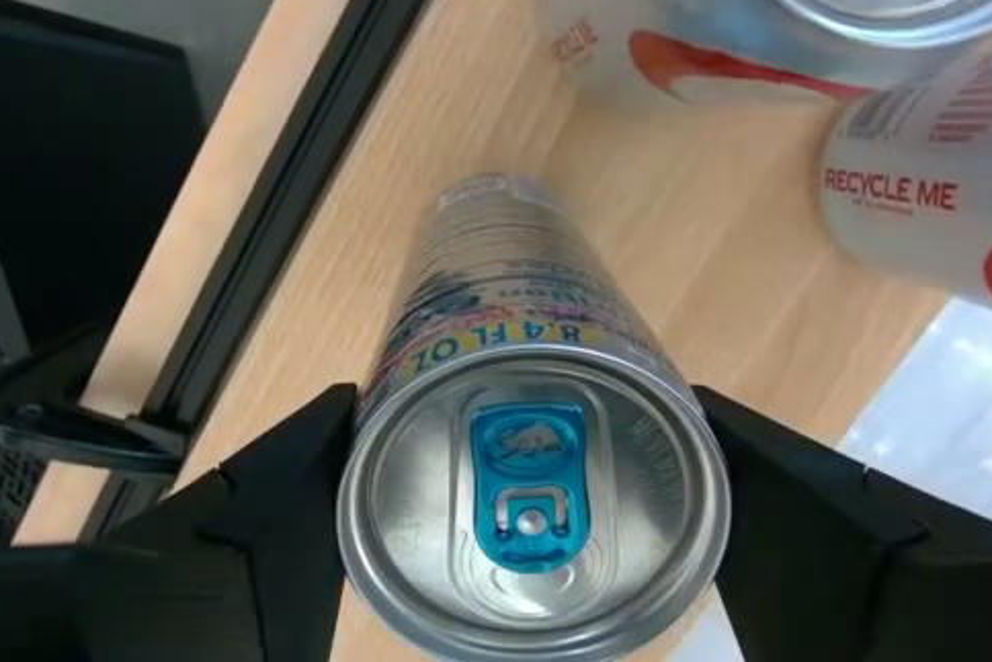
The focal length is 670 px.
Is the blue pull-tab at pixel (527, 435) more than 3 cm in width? no
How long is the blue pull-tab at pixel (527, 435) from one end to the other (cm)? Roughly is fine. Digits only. 2
